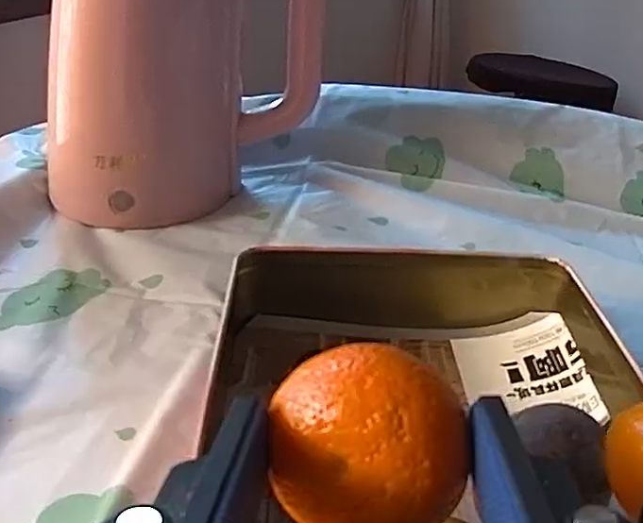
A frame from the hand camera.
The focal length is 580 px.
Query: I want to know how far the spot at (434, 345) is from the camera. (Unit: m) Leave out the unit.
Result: 0.263
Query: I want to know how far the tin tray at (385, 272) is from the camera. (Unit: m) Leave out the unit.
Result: 0.256
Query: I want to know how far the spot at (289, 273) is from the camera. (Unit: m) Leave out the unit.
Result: 0.255
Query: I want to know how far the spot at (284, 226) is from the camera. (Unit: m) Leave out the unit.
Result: 0.364
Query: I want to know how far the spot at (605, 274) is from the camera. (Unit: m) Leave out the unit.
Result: 0.321
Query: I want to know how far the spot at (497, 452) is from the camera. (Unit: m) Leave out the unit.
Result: 0.094
